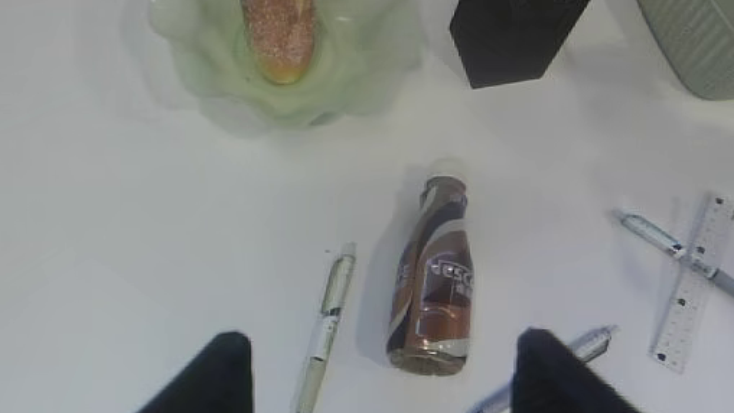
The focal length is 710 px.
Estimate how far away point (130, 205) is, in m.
0.545
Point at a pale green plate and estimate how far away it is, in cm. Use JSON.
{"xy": [371, 33], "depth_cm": 62.8}
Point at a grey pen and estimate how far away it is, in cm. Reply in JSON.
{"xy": [342, 272], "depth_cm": 54.0}
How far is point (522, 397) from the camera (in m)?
0.112
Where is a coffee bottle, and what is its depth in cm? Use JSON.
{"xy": [431, 305], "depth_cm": 48.7}
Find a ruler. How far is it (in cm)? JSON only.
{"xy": [720, 211], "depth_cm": 61.2}
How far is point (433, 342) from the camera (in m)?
0.476
